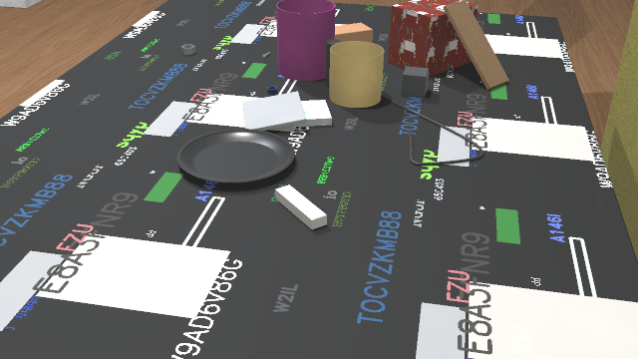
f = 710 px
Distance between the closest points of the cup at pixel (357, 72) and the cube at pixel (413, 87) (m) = 0.03
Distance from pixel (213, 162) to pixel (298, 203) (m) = 0.14
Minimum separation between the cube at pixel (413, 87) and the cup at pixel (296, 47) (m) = 0.11
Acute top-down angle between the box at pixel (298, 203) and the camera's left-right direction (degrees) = 57
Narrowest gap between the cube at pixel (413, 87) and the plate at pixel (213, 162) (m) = 0.22
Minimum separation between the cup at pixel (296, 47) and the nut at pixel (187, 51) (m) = 0.15
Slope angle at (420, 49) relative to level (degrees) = 90
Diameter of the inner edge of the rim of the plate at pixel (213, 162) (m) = 0.12
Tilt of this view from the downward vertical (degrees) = 61
